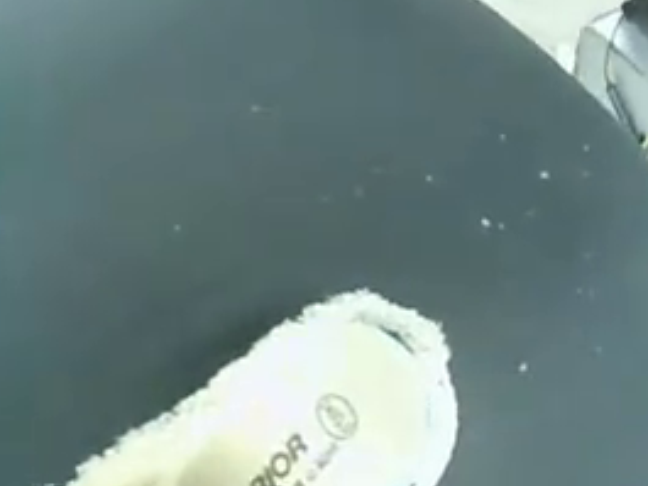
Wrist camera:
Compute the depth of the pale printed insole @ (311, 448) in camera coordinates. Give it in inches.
6.0
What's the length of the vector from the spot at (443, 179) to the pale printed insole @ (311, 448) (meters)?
0.144
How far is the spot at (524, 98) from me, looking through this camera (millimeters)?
257
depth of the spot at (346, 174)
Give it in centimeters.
25.4
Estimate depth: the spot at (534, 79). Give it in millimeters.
262
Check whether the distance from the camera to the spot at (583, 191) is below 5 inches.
no
